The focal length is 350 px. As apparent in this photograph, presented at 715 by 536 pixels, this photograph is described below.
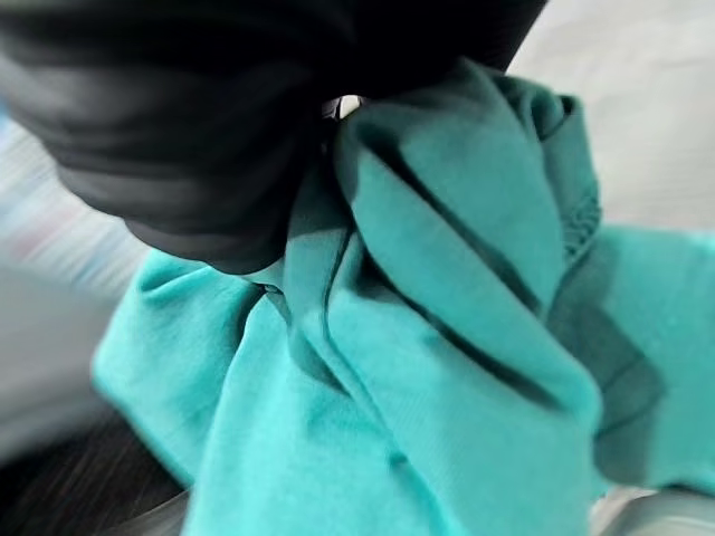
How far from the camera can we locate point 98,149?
6.8 centimetres

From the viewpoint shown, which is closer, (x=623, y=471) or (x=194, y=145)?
(x=194, y=145)

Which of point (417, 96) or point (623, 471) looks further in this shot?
point (623, 471)

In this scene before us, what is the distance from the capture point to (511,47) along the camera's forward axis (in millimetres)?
66

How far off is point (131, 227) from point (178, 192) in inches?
0.70

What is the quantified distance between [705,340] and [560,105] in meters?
0.085

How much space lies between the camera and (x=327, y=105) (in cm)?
7.1

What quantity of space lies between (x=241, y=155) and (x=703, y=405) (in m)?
0.121

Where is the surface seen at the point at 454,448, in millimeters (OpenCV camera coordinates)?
(24, 36, 76)

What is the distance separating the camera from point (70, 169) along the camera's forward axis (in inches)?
2.23

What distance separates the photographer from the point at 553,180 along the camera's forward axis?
0.240 feet

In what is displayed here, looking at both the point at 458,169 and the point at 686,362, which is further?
the point at 686,362

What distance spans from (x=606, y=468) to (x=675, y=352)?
0.040 metres

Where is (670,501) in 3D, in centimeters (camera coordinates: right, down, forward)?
(7.4, 4.9, 7.7)

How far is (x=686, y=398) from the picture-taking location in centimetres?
8.4

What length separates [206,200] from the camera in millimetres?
81

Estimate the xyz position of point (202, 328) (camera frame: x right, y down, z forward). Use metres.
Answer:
(-0.032, 0.010, 0.081)

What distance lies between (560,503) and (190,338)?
0.087 metres

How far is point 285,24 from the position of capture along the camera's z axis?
2.49 inches

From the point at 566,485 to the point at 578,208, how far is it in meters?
0.063

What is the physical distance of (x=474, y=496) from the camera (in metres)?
0.079
